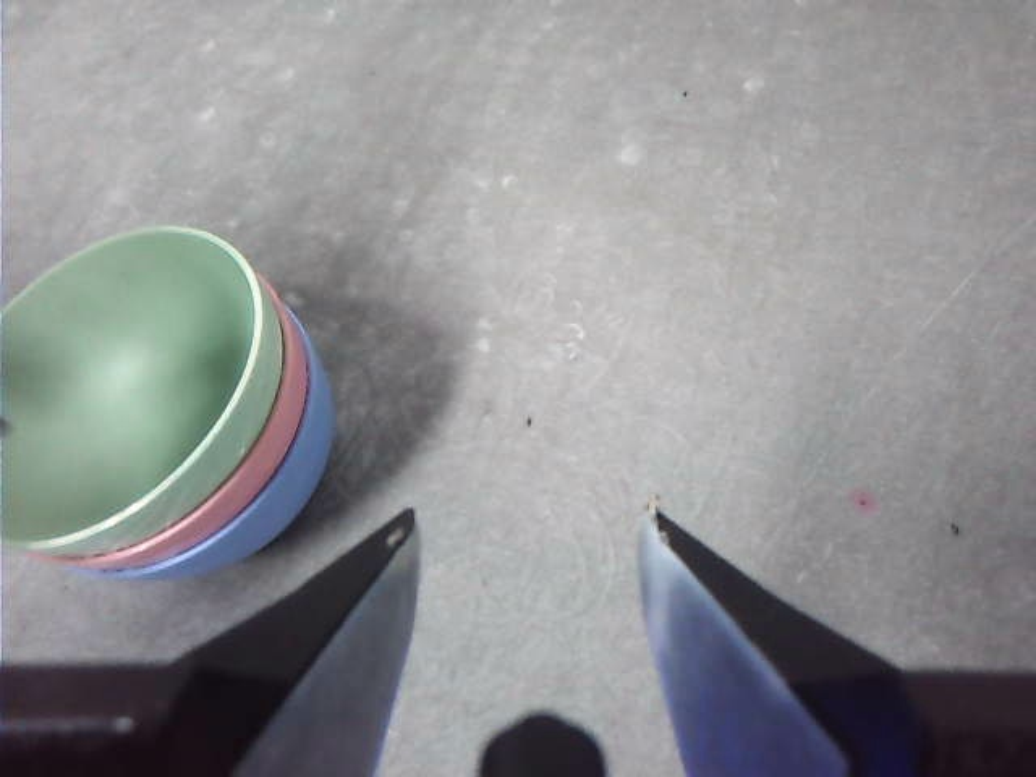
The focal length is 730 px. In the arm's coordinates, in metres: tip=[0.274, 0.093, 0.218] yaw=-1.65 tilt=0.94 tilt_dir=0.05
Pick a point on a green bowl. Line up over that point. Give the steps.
Green bowl: at (122, 381)
Where the gripper would land: (605, 705)
Offset right in the picture ≈ -0.238 m
Offset up in the picture ≈ 0.149 m
Picture right, in the arm's axes = (cos(yaw), sin(yaw)) = (cos(-1.65), sin(-1.65)) = (-0.079, -0.997)
Picture up, in the arm's axes = (-sin(yaw), cos(yaw)) = (0.997, -0.079)
Move = offset right · picture right + offset up · picture up = -0.238 · (-0.079, -0.997) + 0.149 · (0.997, -0.079) = (0.167, 0.226) m
Goal = tip + move = (0.274, 0.093) + (0.167, 0.226) = (0.441, 0.319) m
Length of the move = √(0.167² + 0.226²) = 0.281 m
Already lined up (within 0.02 m)? 0.281 ≥ 0.02, so no
